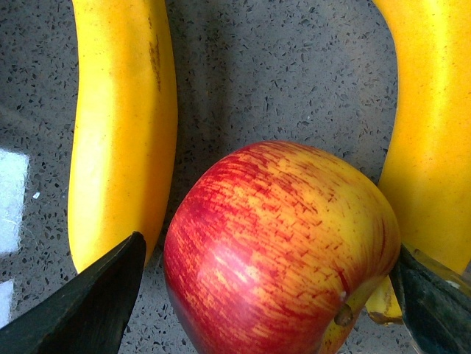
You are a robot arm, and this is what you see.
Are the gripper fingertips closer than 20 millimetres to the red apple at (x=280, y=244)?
no
